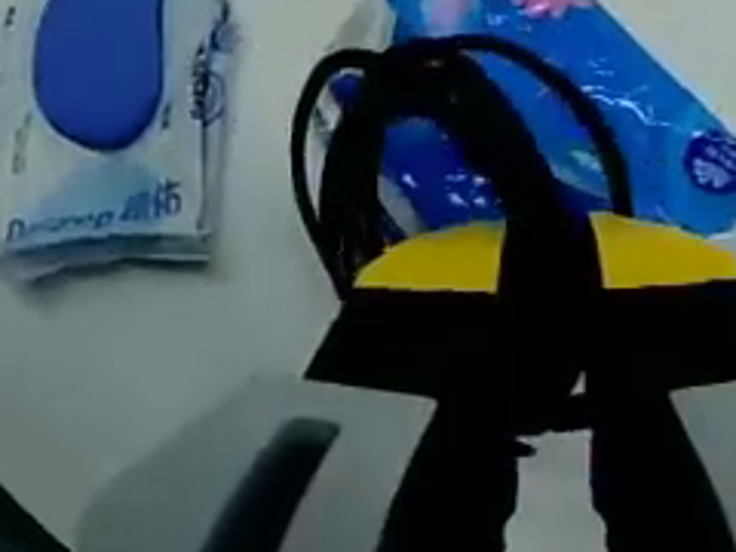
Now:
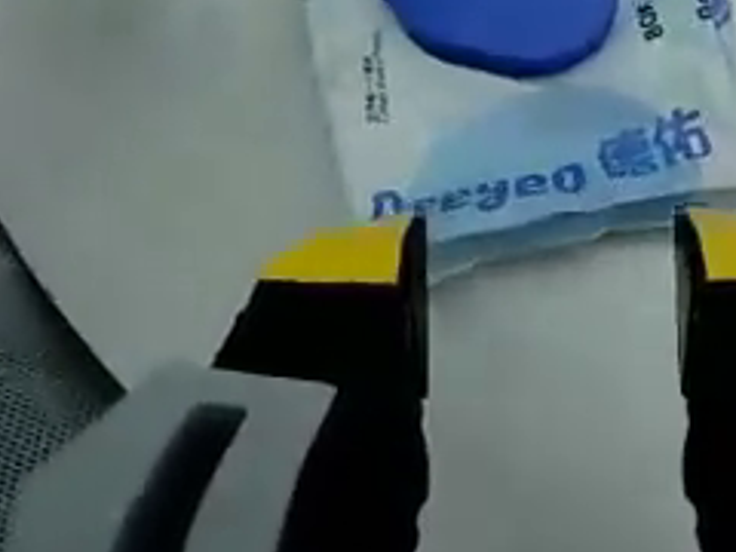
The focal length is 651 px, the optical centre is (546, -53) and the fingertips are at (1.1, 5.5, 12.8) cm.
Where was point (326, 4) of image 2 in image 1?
[2, 91]
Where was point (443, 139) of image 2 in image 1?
[48, 187]
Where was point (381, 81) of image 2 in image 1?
[24, 146]
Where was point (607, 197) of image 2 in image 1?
[112, 232]
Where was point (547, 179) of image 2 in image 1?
[94, 218]
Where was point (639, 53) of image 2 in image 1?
[157, 139]
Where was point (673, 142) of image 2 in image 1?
[162, 201]
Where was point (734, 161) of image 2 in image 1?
[190, 217]
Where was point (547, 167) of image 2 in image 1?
[96, 211]
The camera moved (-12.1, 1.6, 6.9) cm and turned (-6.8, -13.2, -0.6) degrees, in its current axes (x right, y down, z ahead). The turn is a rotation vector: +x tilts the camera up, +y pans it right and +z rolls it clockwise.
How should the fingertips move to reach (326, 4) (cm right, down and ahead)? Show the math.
Match in image 1: (2, 91)
Lens distortion: too large to triangulate
Depth by eye ≈ 20.4 cm
Right of the camera ≈ -7.2 cm
Down from the camera ≈ 1.9 cm
From the fingertips = (right, down, depth) - fingertips = (-7.2, 1.9, 20.4) - (1.1, 5.5, 12.8) = (-8.3, -3.6, 7.6) cm
Between the fingers? no
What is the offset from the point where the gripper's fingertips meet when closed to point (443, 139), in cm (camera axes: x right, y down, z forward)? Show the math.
Match in image 1: (48, 187)
Lens distortion: too large to triangulate
Depth by eye ≈ 17.0 cm
Right of the camera ≈ -2.8 cm
Down from the camera ≈ 5.2 cm
From the fingertips = (right, down, depth) - fingertips = (-2.8, 5.2, 17.0) - (1.1, 5.5, 12.8) = (-3.9, -0.3, 4.2) cm
Between the fingers? no
